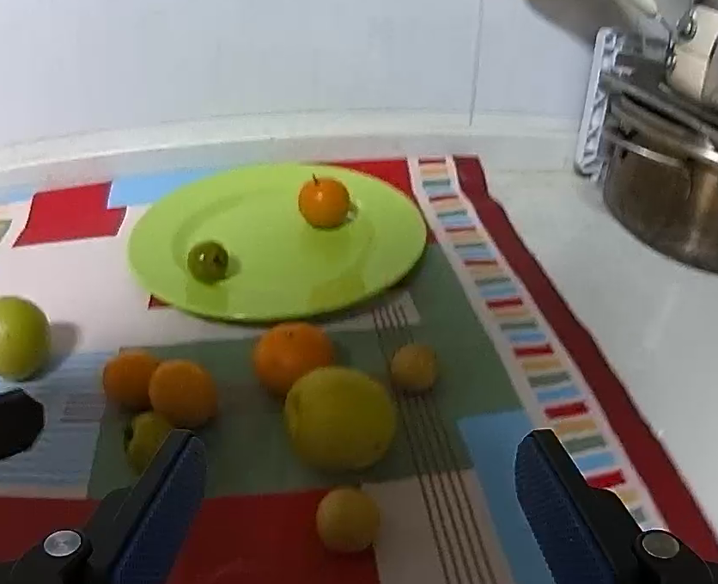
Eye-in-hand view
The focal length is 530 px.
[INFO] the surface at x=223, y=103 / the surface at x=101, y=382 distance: 308 mm
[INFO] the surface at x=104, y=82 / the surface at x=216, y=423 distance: 355 mm
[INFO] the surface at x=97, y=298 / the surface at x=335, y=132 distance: 269 mm
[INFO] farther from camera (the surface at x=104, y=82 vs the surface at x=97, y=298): The surface at x=104, y=82
